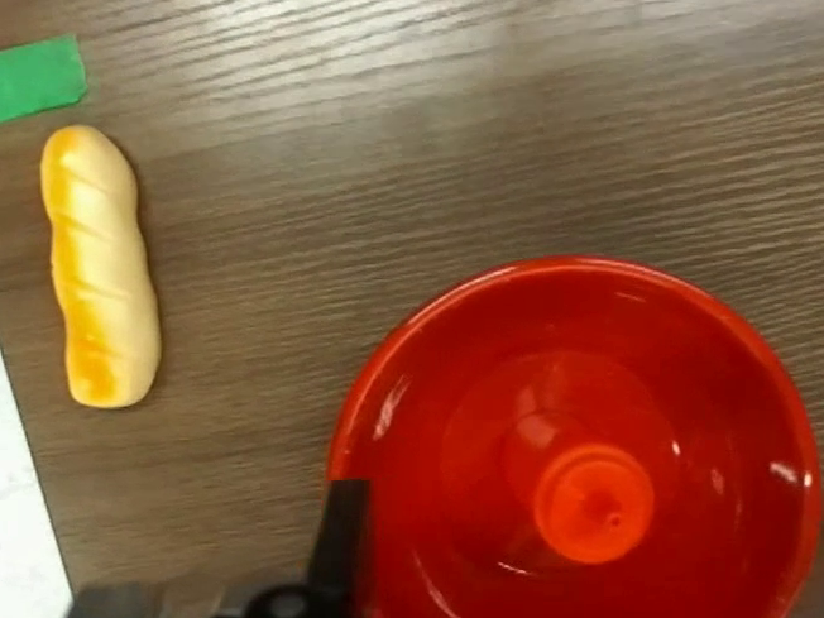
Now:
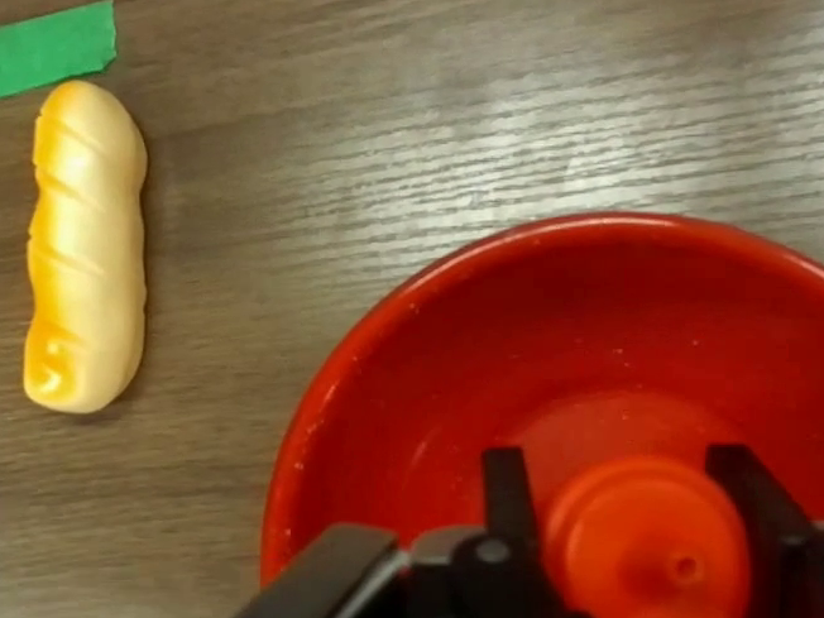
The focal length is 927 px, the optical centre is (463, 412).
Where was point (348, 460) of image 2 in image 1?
[369, 435]
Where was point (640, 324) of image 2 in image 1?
[566, 309]
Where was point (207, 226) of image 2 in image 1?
[200, 240]
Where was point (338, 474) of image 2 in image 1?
[365, 446]
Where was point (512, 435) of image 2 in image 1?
[471, 388]
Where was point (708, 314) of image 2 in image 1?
[616, 304]
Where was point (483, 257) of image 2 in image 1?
[466, 291]
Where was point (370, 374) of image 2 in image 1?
[385, 376]
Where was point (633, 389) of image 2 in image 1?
[558, 347]
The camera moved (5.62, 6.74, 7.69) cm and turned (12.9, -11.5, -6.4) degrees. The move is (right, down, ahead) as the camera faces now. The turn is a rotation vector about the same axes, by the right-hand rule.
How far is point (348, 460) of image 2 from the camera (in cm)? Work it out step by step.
In image 1: (369, 435)
Lens distortion: small
Corrected for the turn = (369, 435) rotated by (-12.9, 11.5, 6.4) degrees = (542, 648)
Shift in x = 542 − 348 = 194 px
Pixels from centre = 542 − 463 = 79 px
Depth = (focal length × move right − pixels from centre × move ahead) / shift = (927 × 5.62 − 79 × 7.69) / 194 = (5209.74 − 607.51) / 194 = 4602.23 / 194 = 23.7 cm
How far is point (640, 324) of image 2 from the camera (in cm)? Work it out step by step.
In image 1: (566, 309)
Lens distortion: small
Corrected for the turn = (566, 309) rotated by (-12.9, 11.5, 6.4) degrees = (762, 543)
Shift in y = 543 − 324 = 219 px
Pixels from centre = 543 − 412 = 131 px
Depth = (focal length × move down − pixels from centre × move ahead) / shift = (927 × 6.74 − 131 × 7.69) / 219 = (6247.98 − 1007.39) / 219 = 5240.59 / 219 = 23.9 cm
